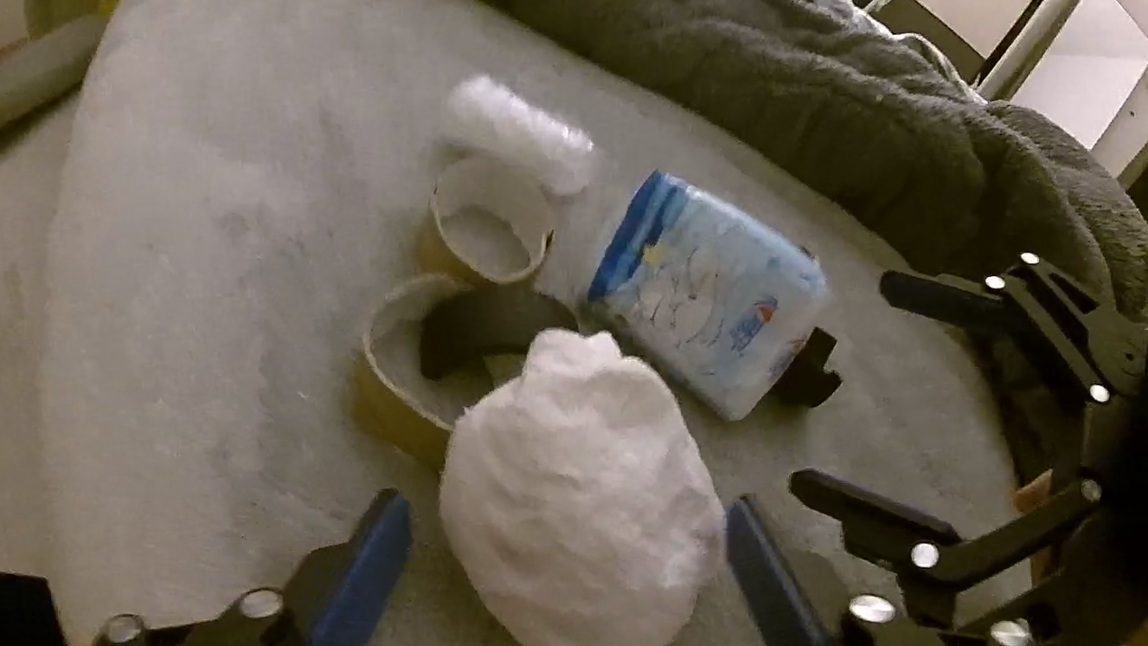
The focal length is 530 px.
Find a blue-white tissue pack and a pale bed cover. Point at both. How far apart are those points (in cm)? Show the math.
Blue-white tissue pack: at (710, 299), depth ≈ 16.3 cm
Pale bed cover: at (225, 306), depth ≈ 14.0 cm
Difference in the image plane ≈ 15.1 cm
Depth difference = 16.3 − 14.0 = 2.3 cm
Straight-line distance = √(difference in the image plane² + depth difference²) = √(15.1² + 2.3²) = 15.3 cm
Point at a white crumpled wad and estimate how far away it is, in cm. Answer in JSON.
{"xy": [580, 503], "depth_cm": 9.5}
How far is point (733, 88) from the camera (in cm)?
27.5
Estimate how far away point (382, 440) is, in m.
0.135
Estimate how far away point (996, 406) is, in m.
0.249
